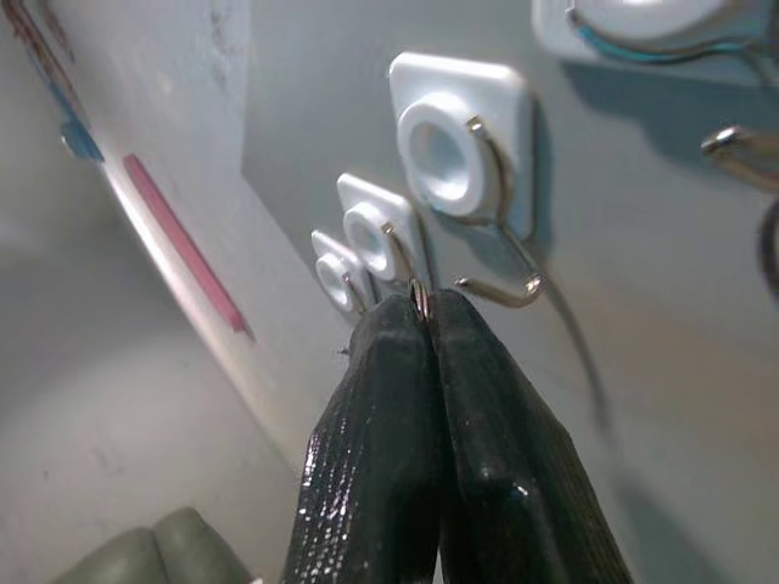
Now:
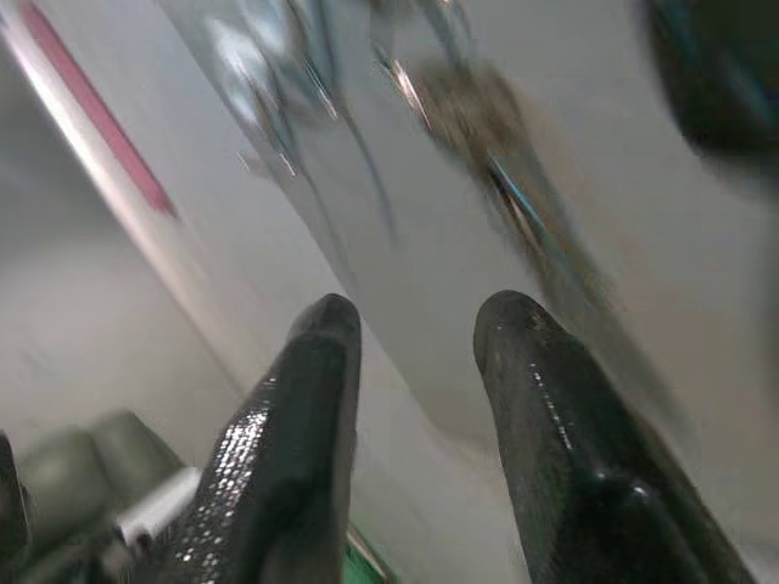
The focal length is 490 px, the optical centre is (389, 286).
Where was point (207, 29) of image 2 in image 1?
[304, 225]
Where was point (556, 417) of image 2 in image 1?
on the gripper
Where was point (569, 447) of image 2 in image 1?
on the gripper
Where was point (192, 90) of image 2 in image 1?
[281, 257]
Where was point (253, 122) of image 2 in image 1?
[346, 306]
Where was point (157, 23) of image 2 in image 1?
[252, 203]
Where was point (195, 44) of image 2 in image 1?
[289, 229]
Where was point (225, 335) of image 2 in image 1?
[291, 440]
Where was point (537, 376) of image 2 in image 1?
on the gripper
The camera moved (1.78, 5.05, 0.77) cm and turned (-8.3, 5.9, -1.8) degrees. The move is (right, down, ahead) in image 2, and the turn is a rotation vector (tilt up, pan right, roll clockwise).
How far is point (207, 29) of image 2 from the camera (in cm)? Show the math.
Same point in image 1: (304, 225)
Lens distortion: small
Corrected for the turn = (304, 225) rotated by (8.3, -5.9, 1.8) degrees = (251, 145)
Disparity in y = 145 − 29 = 116 px
Pixels from centre = 145 − 286 = -141 px
Depth = (focal length × move down − pixels from centre × move ahead) ÷ disparity = (490 × 5.05 − (-141) × 0.77) ÷ 116 = (2474.5 − (-108.57)) ÷ 116 = 2583.07 ÷ 116 = 22.3 cm
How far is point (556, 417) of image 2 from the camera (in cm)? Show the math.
Same point in image 1: it moves with the camera, so can't triangulate
Depth ≈ 6.4 cm
